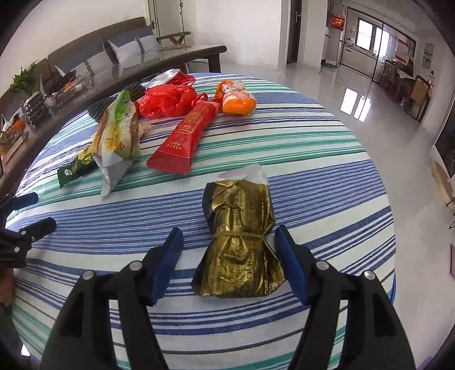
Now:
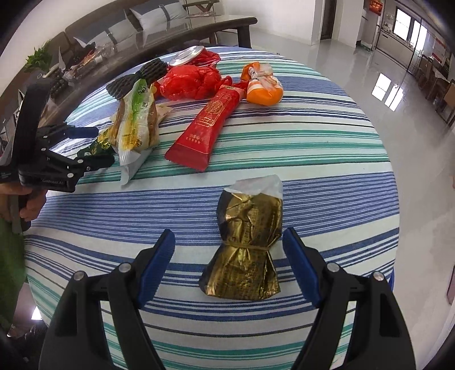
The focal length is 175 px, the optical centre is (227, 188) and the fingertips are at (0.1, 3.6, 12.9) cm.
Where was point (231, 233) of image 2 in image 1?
[220, 223]
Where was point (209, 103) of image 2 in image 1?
[187, 114]
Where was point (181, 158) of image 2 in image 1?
[163, 164]
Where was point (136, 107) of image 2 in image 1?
[119, 117]
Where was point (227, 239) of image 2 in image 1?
[217, 231]
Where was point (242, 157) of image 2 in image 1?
[223, 161]
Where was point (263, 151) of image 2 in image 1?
[243, 154]
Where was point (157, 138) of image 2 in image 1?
[138, 150]
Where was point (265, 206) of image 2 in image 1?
[251, 192]
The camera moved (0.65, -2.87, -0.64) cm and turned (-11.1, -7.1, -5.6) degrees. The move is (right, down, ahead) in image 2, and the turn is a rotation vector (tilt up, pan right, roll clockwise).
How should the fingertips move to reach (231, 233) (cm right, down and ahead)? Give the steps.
Same point in image 1: (220, 223)
Lens distortion: small
Without the rotation = (220, 223) rotated by (11.1, 7.1, 5.6) degrees = (240, 189)
Parallax in y = 189 − 233 = -44 px
Pixels from centre = 189 − 188 = 1 px
Depth = (focal length × move down − pixels from centre × move ahead) / parallax = (175 × (-2.87) − 1 × (-0.64)) / (-44) = (-502.25 − (-0.64)) / (-44) = -501.61 / (-44) = 11.4 cm
Right of the camera = (x − centre x) × depth / focal length = (231 − 227) × 11.4 / 175 = 0.3 cm
Down from the camera = (y − centre y) × depth / focal length = (233 − 188) × 11.4 / 175 = 2.9 cm
From the fingertips = (right, down, depth) − fingertips = (0.3, 2.9, 11.4) − (0.1, 3.6, 12.9) = (0.2, -0.7, -1.5) cm
Would the fingertips close on that exact spot? yes
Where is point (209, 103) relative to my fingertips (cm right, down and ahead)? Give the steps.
Same point in image 1: (187, 114)
Lens distortion: small
Without the rotation = (187, 114) rotated by (11.1, 7.1, 5.6) degrees = (216, 69)
Parallax in y = 69 − 103 = -34 px
Pixels from centre = 69 − 188 = -119 px
Depth = (focal length × move down − pixels from centre × move ahead) / parallax = (175 × (-2.87) − (-119) × (-0.64)) / (-34) = (-502.25 − 76.16) / (-34) = -578.41 / (-34) = 17.0 cm
Right of the camera ≈ -1.9 cm
Down from the camera ≈ -9.1 cm
From the fingertips = (right, down, depth) − fingertips = (-1.9, -9.1, 17.0) − (0.1, 3.6, 12.9) = (-2.0, -12.7, 4.1) cm
Would the fingertips close on that exact spot? no
